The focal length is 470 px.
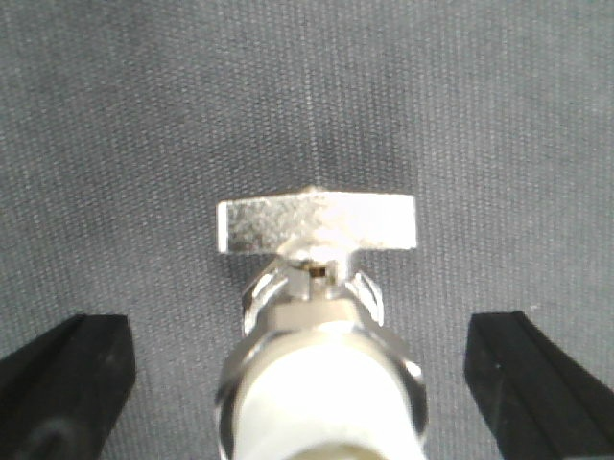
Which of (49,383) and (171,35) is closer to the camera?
(49,383)

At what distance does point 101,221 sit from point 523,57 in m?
0.14

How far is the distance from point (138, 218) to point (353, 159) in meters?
0.07

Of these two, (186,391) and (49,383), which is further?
(186,391)

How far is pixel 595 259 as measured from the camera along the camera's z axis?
16.1 cm

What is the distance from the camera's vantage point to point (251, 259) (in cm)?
15.9

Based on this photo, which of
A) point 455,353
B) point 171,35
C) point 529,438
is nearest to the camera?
point 529,438

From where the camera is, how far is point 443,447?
177mm

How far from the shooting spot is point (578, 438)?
2.75 inches

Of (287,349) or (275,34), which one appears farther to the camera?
(275,34)

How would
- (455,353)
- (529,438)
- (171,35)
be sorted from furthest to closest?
(455,353)
(171,35)
(529,438)

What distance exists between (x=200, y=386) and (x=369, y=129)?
10.8cm

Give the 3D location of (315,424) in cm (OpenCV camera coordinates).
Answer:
(0.3, 3.3, 7.2)

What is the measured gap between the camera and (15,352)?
0.09 m

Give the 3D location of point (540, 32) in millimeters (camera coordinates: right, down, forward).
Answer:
(74, -54, 145)

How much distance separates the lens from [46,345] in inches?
3.45

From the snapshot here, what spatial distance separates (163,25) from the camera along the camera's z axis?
142 millimetres

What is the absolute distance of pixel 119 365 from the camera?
0.10 metres

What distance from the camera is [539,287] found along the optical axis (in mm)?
163

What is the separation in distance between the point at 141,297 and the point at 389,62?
112 mm

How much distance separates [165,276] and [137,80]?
0.212 feet

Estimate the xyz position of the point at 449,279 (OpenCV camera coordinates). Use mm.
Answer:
(52, 24, 161)

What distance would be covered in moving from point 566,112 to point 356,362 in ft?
0.38
